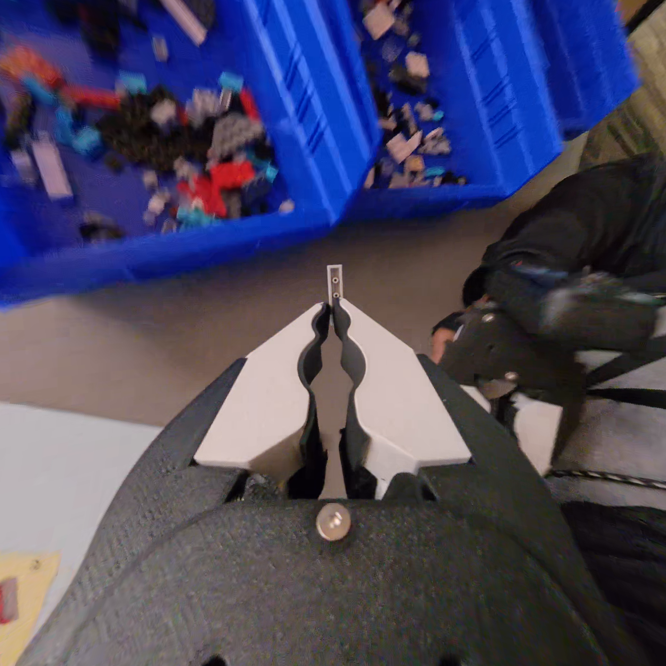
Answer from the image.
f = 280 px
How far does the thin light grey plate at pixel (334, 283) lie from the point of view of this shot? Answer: I'd say 0.15 metres.
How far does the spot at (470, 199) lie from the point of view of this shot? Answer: I'd say 0.28 metres.
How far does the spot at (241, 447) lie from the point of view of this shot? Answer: I'd say 0.07 metres.
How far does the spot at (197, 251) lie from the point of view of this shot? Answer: I'd say 0.17 metres.
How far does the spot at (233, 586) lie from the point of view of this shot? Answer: I'd say 0.04 metres.
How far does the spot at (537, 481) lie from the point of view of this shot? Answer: I'd say 0.06 metres.
